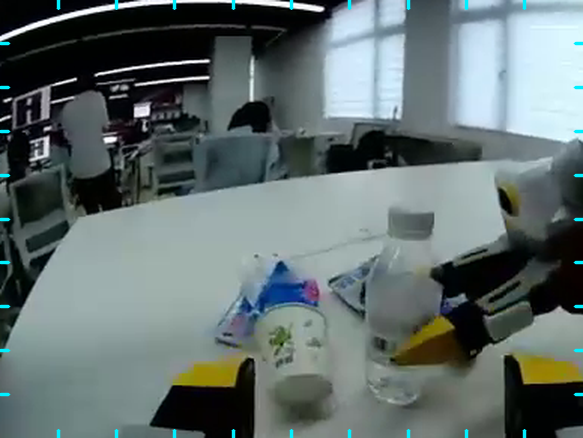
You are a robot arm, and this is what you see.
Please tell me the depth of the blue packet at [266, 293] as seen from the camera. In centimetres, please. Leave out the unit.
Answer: 38
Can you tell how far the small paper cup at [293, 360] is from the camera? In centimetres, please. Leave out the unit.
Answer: 24
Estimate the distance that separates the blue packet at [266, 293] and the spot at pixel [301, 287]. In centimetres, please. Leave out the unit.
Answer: 7
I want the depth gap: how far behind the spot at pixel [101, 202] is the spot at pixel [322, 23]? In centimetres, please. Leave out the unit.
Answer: 202
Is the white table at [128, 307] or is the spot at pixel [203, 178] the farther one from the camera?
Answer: spot at pixel [203, 178]
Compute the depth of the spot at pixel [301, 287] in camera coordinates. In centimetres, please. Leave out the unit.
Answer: 43
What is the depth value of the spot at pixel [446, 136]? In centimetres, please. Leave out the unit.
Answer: 275
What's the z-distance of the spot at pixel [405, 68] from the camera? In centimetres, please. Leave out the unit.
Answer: 307
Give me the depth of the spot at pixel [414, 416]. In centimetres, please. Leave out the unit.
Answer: 22
